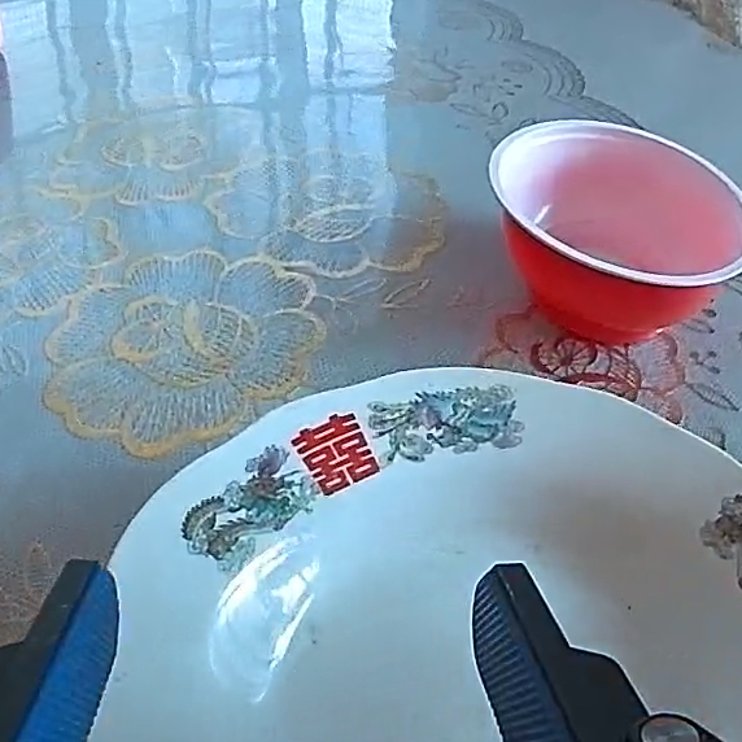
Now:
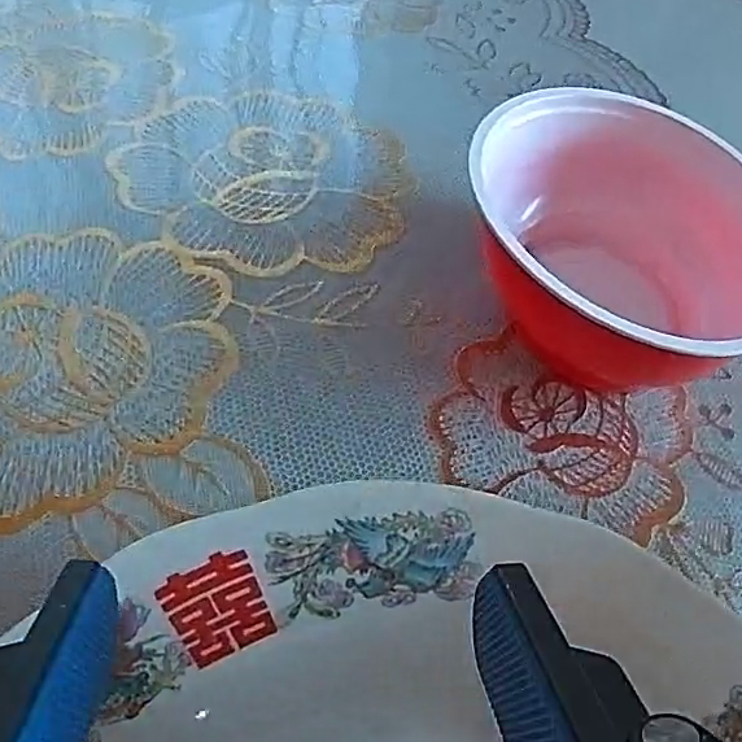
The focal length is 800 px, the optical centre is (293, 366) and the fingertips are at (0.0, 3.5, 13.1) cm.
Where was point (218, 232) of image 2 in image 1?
[301, 249]
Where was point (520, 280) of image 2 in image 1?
[535, 250]
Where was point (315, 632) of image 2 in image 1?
[407, 473]
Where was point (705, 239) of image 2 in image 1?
[676, 214]
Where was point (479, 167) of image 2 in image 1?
[498, 175]
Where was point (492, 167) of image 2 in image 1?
[508, 174]
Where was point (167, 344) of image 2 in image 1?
[270, 325]
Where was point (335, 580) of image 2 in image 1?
[418, 434]
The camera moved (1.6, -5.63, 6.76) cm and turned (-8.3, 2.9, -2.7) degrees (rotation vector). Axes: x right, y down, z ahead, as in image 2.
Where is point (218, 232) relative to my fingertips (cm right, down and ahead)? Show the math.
Same point in image 1: (301, 249)
Lens distortion: small
With the camera's turn undone = (301, 249) rotated by (8.3, -2.9, 2.7) degrees = (269, 127)
Disparity in y = 127 − 232 = -105 px
Pixels from centre = 127 − 366 = -239 px
Depth = (focal length × move down − pixels from centre × move ahead) ÷ disparity = (800 × (-5.63) − (-239) × 6.76) ÷ (-105) = (-4504 − (-1615.64)) ÷ (-105) = -2888.36 ÷ (-105) = 27.5 cm
Right of the camera = (x − centre x) × depth ÷ focal length = (218 − 293) × 27.5 ÷ 800 = -2.6 cm
Down from the camera = (y − centre y) × depth ÷ focal length = (232 − 366) × 27.5 ÷ 800 = -4.6 cm
Offset = (right, down, depth) − fingertips = (-2.6, -4.6, 27.5) − (0.0, 3.5, 13.1) = (-2.6, -8.1, 14.4) cm
Would the fingertips close on that exact spot? no
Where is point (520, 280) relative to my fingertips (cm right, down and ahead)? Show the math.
Same point in image 1: (535, 250)
Lens distortion: small
With the camera's turn undone = (535, 250) rotated by (8.3, -2.9, 2.7) degrees = (506, 142)
Disparity in y = 142 − 280 = -138 px
Pixels from centre = 142 − 366 = -224 px
Depth = (focal length × move down − pixels from centre × move ahead) ÷ disparity = (800 × (-5.63) − (-224) × 6.76) ÷ (-138) = (-4504 − (-1514.24)) ÷ (-138) = -2989.76 ÷ (-138) = 21.7 cm
Right of the camera ≈ 6.4 cm
Down from the camera ≈ -2.4 cm
Offset = (right, down, depth) − fingertips = (6.4, -2.4, 21.7) − (0.0, 3.5, 13.1) = (6.4, -5.9, 8.6) cm
Would the fingertips close on that exact spot? no
